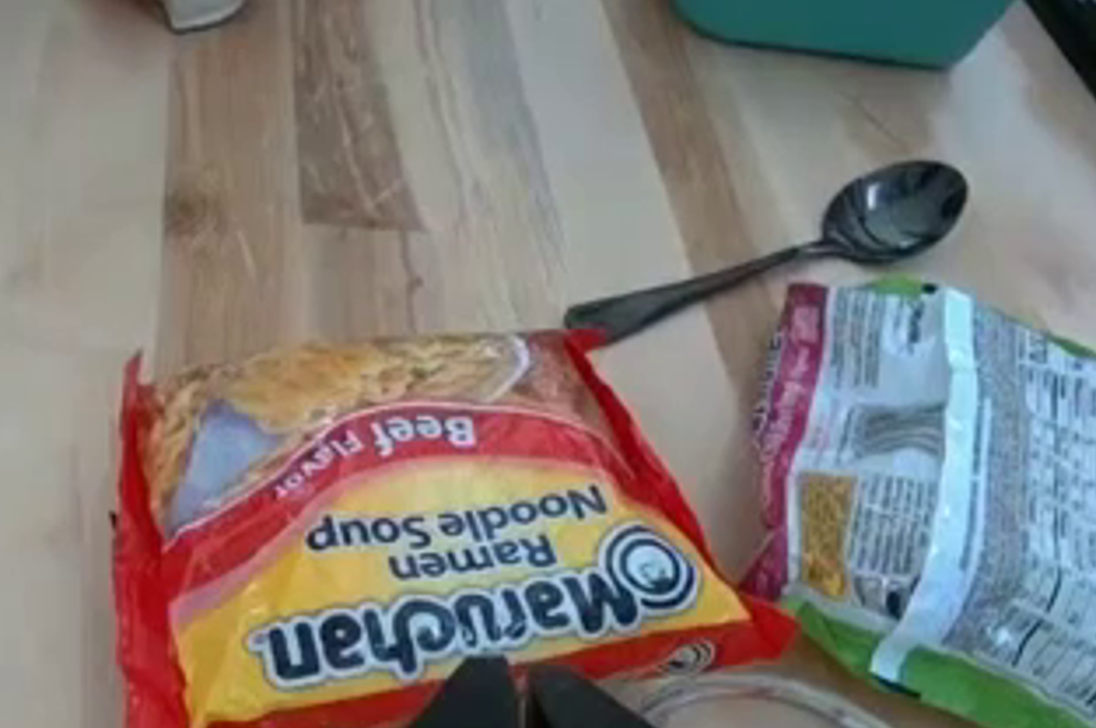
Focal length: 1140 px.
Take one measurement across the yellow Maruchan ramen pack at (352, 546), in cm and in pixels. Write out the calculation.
Actual size ≈ 13.8 cm
Endpoints: (116, 574), (689, 507)
Size in pixels = √((689 − 116)² + (574 − 507)²) = 577 px
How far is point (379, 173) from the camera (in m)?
0.386
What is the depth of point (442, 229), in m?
0.374
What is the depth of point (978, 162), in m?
0.455
